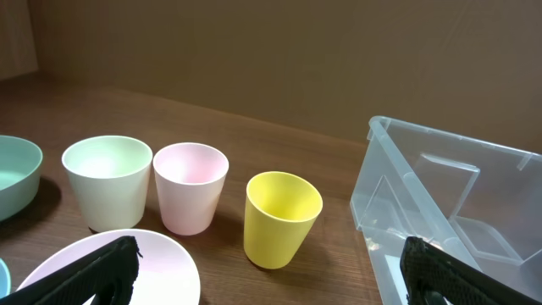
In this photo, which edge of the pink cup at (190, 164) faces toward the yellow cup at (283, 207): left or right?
right
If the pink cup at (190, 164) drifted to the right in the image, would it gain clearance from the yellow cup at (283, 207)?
no
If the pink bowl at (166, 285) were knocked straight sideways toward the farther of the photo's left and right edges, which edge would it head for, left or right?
right
